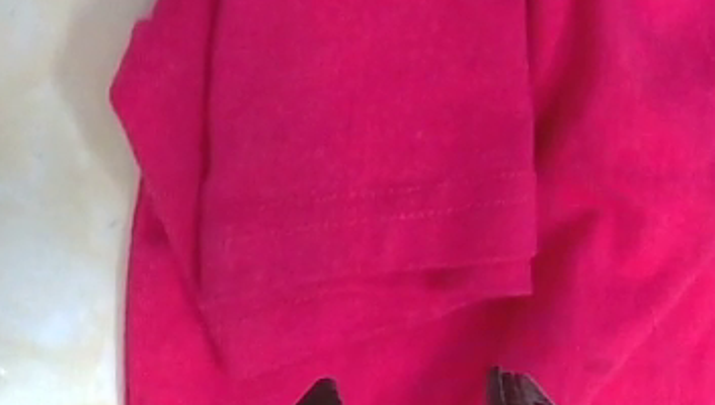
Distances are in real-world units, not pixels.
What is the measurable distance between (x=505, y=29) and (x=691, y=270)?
8.5cm

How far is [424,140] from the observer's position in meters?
0.213

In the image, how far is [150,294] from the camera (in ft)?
0.659

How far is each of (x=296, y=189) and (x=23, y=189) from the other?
57 millimetres

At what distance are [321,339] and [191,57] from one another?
77mm

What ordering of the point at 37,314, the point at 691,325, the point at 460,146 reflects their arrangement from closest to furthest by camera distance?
1. the point at 37,314
2. the point at 460,146
3. the point at 691,325

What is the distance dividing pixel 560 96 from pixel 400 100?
0.044 meters

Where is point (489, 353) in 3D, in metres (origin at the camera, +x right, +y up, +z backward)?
(0.036, -0.041, -0.234)

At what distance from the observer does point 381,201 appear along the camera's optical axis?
211mm

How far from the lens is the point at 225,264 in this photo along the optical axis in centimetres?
19.6

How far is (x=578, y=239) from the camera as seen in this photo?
0.752 feet

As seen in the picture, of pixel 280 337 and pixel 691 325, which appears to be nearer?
pixel 280 337

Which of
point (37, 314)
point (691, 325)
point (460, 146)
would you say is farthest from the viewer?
point (691, 325)

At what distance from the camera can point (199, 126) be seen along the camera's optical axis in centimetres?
18.7

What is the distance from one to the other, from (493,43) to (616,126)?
3.8cm

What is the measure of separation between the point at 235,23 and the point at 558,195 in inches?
3.76

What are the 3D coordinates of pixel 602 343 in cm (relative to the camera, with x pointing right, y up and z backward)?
(6.6, -3.8, -22.9)

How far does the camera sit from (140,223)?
198 mm

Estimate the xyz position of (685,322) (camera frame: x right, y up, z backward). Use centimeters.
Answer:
(10.8, -4.0, -27.8)

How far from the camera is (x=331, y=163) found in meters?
0.205

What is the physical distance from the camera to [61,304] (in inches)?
7.68

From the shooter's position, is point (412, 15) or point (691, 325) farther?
point (691, 325)
